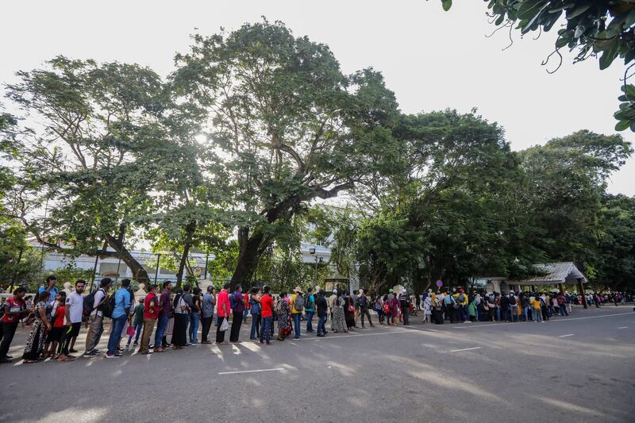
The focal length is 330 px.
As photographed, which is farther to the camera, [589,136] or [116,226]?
[589,136]

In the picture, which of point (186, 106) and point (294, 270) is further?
point (294, 270)

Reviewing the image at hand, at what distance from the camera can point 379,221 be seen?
1866cm

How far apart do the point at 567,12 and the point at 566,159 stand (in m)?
32.1

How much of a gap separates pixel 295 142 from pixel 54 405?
16927 mm

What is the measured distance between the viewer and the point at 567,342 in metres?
10.4

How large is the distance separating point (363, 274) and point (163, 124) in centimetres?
1619

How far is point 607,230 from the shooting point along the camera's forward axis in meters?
37.7

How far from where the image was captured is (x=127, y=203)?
1437cm

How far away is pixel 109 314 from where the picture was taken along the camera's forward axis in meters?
8.12

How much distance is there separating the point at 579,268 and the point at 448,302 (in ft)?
92.6

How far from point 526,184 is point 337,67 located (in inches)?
673

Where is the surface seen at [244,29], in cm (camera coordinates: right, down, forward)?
(-374, -936, 1677)

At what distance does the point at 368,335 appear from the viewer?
1215cm

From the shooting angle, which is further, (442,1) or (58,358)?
(58,358)

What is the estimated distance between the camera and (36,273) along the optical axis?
74.6 feet

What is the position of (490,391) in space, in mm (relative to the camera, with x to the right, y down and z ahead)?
(2822, 2932, 5297)

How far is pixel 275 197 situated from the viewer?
17.1m

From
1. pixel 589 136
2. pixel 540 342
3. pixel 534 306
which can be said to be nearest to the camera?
pixel 540 342

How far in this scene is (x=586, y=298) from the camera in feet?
125

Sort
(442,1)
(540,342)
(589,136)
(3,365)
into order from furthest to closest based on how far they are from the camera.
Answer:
1. (589,136)
2. (540,342)
3. (3,365)
4. (442,1)

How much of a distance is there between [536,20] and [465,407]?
193 inches

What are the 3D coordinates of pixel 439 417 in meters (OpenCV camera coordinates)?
(1.60, 2.70, 4.27)
